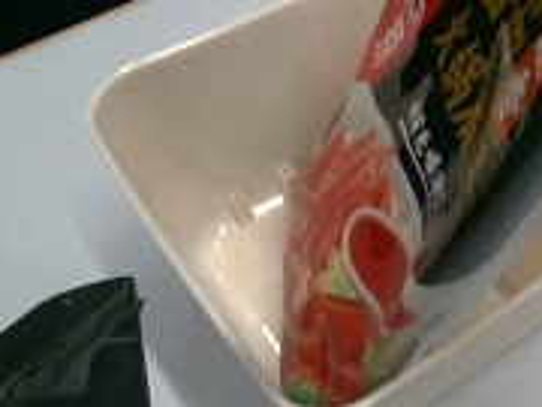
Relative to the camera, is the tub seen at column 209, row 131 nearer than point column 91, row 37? yes
